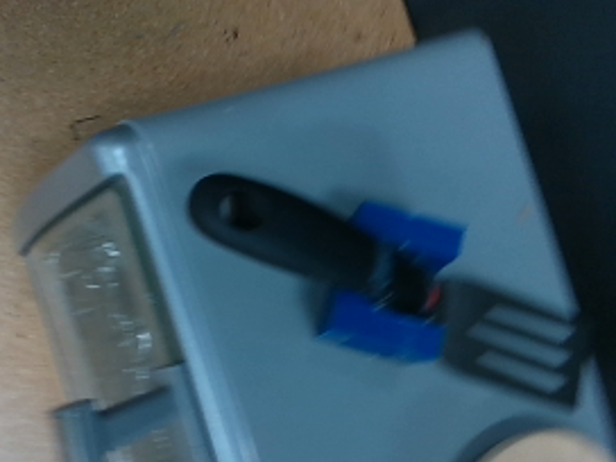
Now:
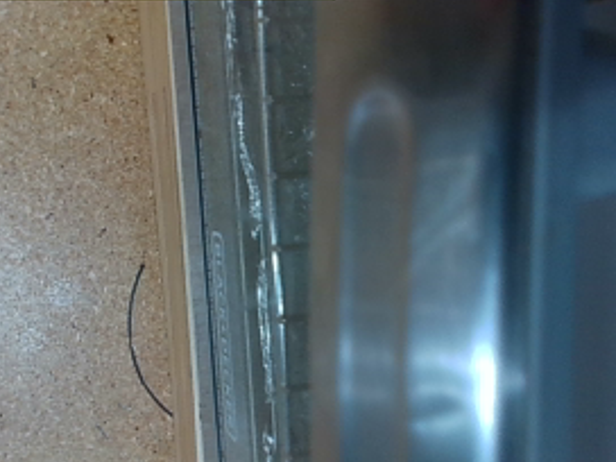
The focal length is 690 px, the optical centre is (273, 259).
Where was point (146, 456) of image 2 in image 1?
out of view
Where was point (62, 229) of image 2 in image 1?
[19, 454]
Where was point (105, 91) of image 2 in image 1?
[26, 365]
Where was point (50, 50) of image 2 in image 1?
out of view
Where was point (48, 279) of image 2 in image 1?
out of view
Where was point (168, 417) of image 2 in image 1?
out of view
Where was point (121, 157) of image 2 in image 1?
[44, 400]
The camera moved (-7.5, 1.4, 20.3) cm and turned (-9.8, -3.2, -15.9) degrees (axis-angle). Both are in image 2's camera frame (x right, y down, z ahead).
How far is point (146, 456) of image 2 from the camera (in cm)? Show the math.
In image 1: out of view, so can't triangulate
Depth by eye ≈ 30.8 cm
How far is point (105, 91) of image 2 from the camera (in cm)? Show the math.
In image 1: (26, 365)
Lens distortion: small
With the camera's turn undone = (26, 365) rotated by (9.8, 3.2, 15.9) degrees = (66, 182)
Shift in y = 182 - 91 = 91 px
Pixels from centre = 182 - 259 = -77 px
Depth = (focal length × move down - pixels from centre × move ahead) / shift = (690 × 1.4 - (-77) × 20.3) / 91 = (966 - (-1563.1)) / 91 = 2529.1 / 91 = 27.8 cm
